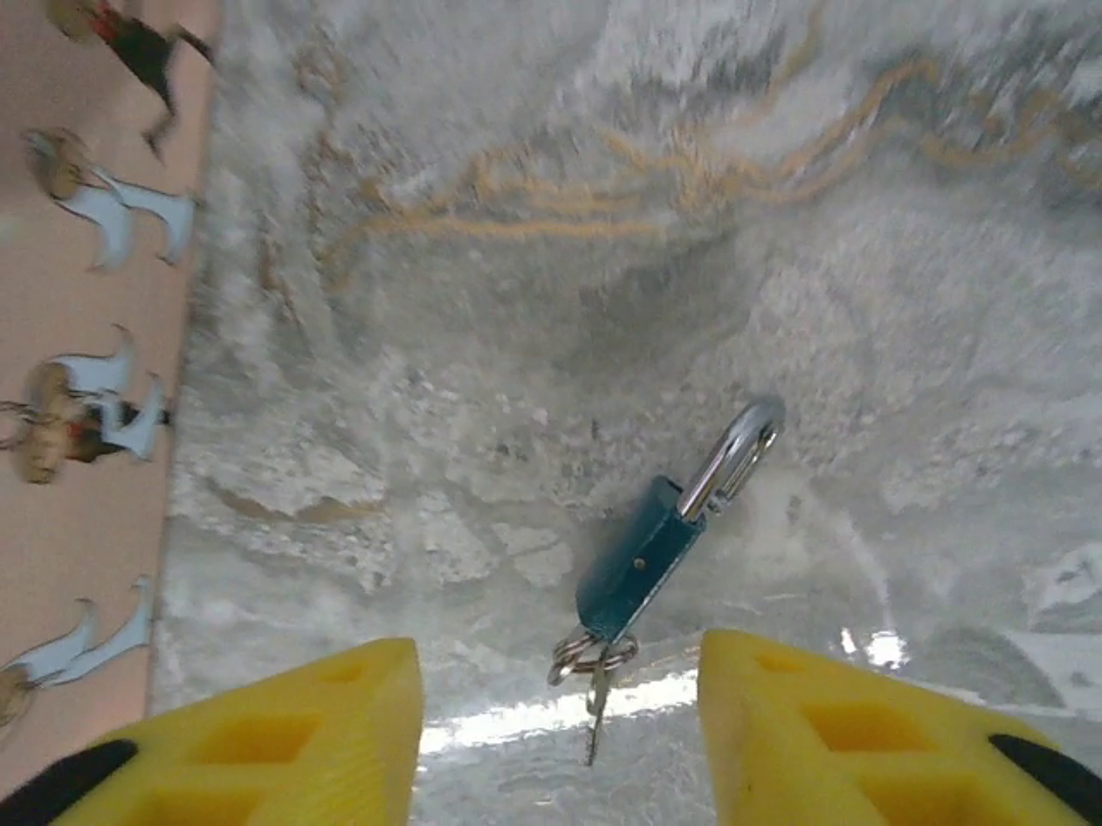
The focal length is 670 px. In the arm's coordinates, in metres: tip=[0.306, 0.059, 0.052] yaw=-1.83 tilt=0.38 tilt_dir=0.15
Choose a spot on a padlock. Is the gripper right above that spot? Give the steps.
Padlock: pixel (641, 554)
Where the gripper would land: (585, 592)
Offset right in the image ≈ 0.010 m
Offset up in the image ≈ 0.008 m
Image right, in the arm's axes = (cos(yaw), sin(yaw)) = (cos(-1.83), sin(-1.83)) = (-0.256, -0.967)
Image up, in the arm's axes = (-sin(yaw), cos(yaw)) = (0.967, -0.256)
Move = offset right × image right + offset up × image up = 0.010 × (-0.256, -0.967) + 0.008 × (0.967, -0.256) = (0.005, -0.012) m
Target = tip + move = (0.306, 0.059) + (0.005, -0.012) = (0.311, 0.047) m
Distance to move = √(0.005² + (-0.012)²) = 0.013 m
Lined up (within 0.02 m)? 0.013 < 0.02, so yes
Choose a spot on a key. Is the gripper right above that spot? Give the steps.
Key: pixel (594, 709)
Where the gripper would land: (585, 592)
Offset right in the image ≈ -0.001 m
Offset up in the image ≈ -0.029 m
Image right, in the arm's axes = (cos(yaw), sin(yaw)) = (cos(-1.83), sin(-1.83)) = (-0.256, -0.967)
Image up, in the arm's axes = (-sin(yaw), cos(yaw)) = (0.967, -0.256)
Move = offset right × image right + offset up × image up = -0.001 × (-0.256, -0.967) + (-0.029) × (0.967, -0.256) = (-0.028, 0.008) m
Target = tip + move = (0.306, 0.059) + (-0.028, 0.008) = (0.278, 0.067) m
Distance to move = √((-0.028)² + 0.008²) = 0.029 m
Lined up (within 0.02 m)? 0.029 ≥ 0.02, so no
